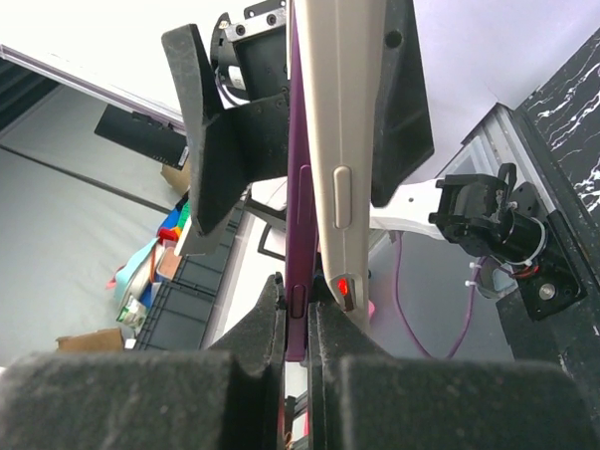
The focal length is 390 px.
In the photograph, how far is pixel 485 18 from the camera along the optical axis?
1.965 ft

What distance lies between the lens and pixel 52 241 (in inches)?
101.41

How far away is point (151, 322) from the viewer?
2.205 meters

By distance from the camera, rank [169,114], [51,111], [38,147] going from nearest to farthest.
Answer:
[169,114] < [38,147] < [51,111]

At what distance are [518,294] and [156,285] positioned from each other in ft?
7.225

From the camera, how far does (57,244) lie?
8.459ft

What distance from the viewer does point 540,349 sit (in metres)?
0.434

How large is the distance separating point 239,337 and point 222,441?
0.055 metres

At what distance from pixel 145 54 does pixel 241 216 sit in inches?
91.21

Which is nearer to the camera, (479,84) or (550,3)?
(550,3)

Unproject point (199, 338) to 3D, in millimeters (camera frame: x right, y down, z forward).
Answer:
(-586, 665, 2268)

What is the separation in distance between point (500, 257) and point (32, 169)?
10.657 feet

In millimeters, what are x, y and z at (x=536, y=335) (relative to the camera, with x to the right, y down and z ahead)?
(276, 128, 445)

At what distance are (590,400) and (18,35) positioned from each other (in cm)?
100.9

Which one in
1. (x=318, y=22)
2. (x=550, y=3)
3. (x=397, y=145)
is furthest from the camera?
(x=550, y=3)

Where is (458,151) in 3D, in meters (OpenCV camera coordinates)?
(0.312, -0.144, 0.764)

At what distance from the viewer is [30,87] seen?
3.098 metres

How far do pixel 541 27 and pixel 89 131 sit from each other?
3.413m

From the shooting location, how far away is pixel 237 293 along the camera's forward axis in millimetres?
2610

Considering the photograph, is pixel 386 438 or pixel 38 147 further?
pixel 38 147

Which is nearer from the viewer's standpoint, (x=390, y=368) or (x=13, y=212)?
(x=390, y=368)

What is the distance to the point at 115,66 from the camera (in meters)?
0.726

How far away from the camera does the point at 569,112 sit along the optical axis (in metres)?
0.530
